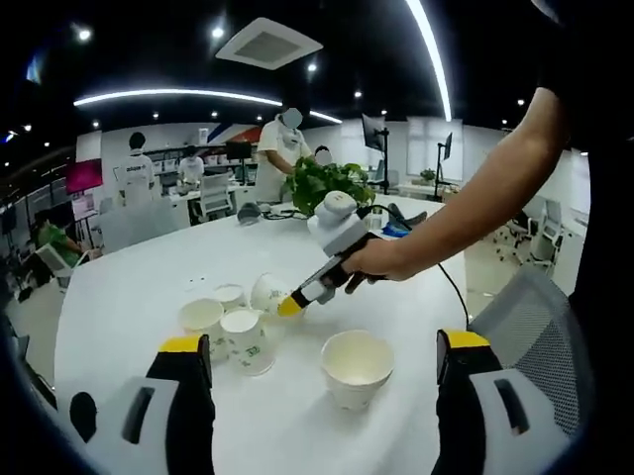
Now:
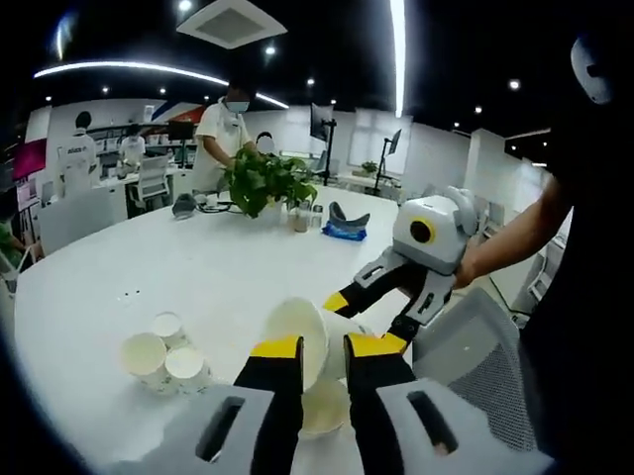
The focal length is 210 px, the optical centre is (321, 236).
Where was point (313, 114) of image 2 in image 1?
[365, 124]
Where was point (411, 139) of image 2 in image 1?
[464, 142]
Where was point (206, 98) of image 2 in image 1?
[259, 118]
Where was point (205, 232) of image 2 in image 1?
[270, 235]
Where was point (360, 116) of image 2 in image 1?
[412, 124]
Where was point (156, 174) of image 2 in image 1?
[217, 191]
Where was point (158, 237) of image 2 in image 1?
[224, 239]
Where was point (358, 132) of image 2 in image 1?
[412, 140]
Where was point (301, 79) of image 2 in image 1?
[348, 93]
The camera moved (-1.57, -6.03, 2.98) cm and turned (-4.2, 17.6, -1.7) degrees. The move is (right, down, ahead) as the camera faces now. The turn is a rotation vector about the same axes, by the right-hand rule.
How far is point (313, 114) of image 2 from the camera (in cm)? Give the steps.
Same point in image 1: (365, 124)
Lens distortion: too large to triangulate
Depth by eye: about 186.0 cm
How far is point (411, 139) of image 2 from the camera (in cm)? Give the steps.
Same point in image 1: (464, 142)
Lens distortion: too large to triangulate
Depth by eye: about 498.0 cm
